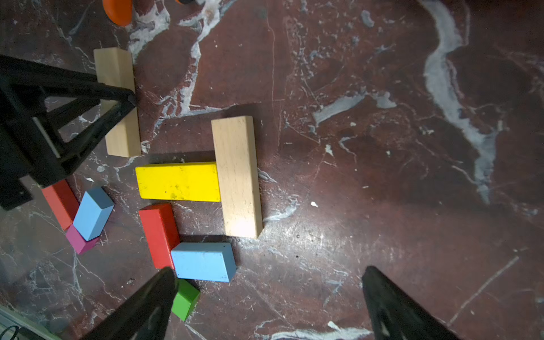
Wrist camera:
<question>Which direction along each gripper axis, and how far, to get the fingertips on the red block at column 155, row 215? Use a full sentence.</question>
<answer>The gripper should go 10.9 cm to the left, 3.4 cm down and 8.2 cm forward.</answer>
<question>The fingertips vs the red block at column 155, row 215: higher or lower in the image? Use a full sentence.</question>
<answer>The fingertips are lower in the image.</answer>
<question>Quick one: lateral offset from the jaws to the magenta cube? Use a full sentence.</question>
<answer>For the fingers to line up with the magenta cube, the hand should shift 23.4 cm to the left.</answer>
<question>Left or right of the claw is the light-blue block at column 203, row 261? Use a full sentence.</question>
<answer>Measured against the claw, the light-blue block at column 203, row 261 lies left.</answer>
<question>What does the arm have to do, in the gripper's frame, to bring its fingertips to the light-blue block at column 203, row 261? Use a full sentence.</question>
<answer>Move 6.1 cm to the left, 6.3 cm down and 5.8 cm forward.</answer>
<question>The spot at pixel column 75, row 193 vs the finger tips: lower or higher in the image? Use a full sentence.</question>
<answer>In the image, the spot at pixel column 75, row 193 appears higher than the finger tips.</answer>
